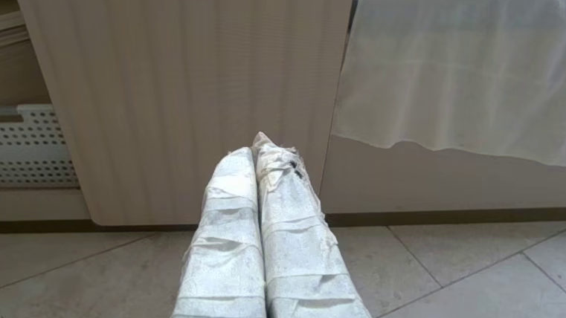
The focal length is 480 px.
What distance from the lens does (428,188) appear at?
87.7 cm

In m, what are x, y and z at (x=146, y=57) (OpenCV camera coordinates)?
(-0.184, -0.136, 0.628)

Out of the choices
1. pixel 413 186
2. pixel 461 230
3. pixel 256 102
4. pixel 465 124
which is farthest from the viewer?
pixel 461 230

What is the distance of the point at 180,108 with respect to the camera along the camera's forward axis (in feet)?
2.264

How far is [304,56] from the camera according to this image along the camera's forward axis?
2.143ft

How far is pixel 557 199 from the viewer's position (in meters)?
0.935

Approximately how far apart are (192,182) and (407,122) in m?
0.354

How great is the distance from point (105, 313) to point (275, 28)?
0.540 metres

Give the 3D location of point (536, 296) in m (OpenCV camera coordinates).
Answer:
(0.425, 0.234, 0.854)

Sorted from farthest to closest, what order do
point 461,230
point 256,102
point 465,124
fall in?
point 461,230, point 465,124, point 256,102

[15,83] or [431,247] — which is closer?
[15,83]

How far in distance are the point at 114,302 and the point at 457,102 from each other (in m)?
0.637

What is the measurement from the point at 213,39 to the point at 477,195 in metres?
0.563

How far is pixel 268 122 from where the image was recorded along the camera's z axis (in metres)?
0.724

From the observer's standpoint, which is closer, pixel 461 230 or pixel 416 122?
pixel 416 122

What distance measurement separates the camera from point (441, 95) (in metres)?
0.727

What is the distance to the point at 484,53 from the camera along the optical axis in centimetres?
69.0

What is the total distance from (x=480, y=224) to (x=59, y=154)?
79.6 centimetres

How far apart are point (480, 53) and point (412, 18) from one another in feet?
0.374

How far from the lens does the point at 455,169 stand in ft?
2.787

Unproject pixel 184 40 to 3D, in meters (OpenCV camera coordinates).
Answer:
(-0.130, -0.154, 0.618)

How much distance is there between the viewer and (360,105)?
720 mm

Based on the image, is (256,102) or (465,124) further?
(465,124)
